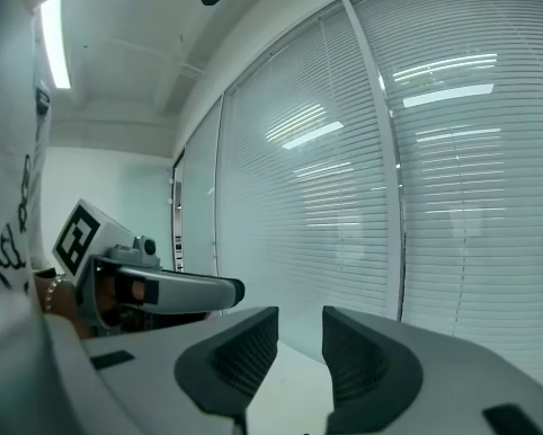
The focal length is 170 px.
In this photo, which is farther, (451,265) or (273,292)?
(273,292)

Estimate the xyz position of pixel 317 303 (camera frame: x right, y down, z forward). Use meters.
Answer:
(0.154, 0.307, 0.544)

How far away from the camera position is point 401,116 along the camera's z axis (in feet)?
1.142

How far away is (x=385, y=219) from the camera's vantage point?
38.5 cm

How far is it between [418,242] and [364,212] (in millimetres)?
169

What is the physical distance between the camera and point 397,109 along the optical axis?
0.355 meters

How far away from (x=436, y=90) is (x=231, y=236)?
108.4 cm

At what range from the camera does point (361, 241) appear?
439 mm

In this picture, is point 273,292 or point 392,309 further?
point 273,292

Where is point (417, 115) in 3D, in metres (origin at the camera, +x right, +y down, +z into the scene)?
(0.373, -0.286, 0.315)

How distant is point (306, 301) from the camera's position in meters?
0.578

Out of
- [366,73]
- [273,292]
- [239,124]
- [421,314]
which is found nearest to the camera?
[421,314]

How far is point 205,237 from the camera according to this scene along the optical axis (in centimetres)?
131.1

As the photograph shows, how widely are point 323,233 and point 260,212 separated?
0.346 meters

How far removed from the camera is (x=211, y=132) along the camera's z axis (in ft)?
4.537

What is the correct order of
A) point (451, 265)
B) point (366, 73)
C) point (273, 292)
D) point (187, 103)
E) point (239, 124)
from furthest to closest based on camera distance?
point (187, 103) → point (239, 124) → point (273, 292) → point (366, 73) → point (451, 265)

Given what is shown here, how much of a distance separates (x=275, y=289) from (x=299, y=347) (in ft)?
0.879

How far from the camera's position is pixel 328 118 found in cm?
53.0

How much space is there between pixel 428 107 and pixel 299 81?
21.75 inches

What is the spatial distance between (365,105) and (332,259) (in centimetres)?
50.5

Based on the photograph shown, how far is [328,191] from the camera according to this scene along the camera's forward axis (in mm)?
528

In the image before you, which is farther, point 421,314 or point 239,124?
point 239,124

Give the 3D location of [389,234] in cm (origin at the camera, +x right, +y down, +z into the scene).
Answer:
(28.8, 4.1, 35.5)
